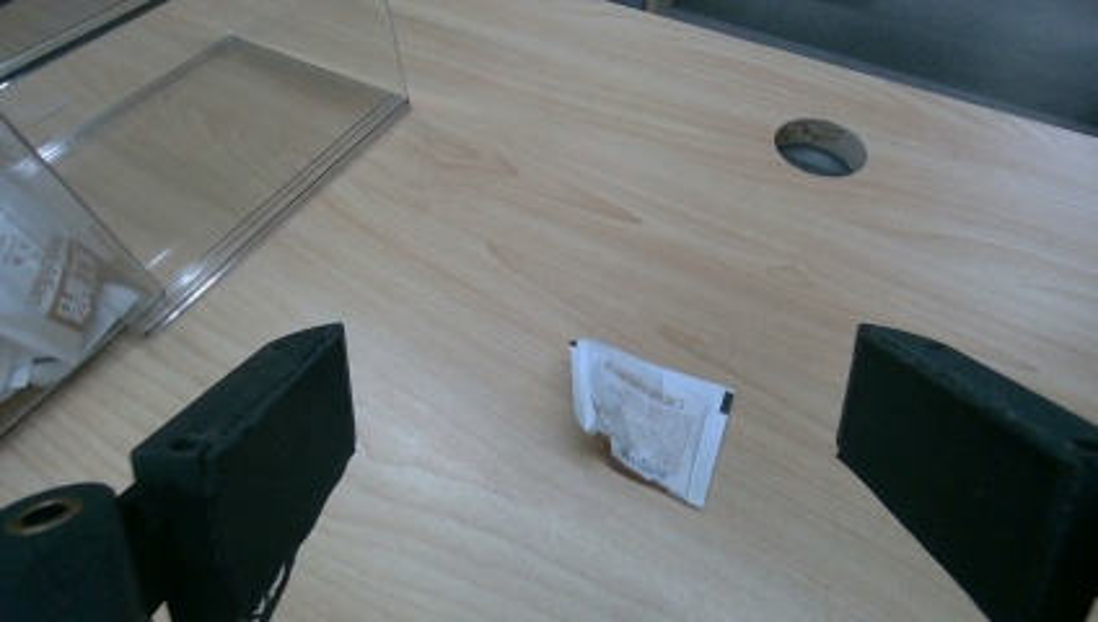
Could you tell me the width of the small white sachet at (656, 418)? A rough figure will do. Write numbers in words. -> six centimetres
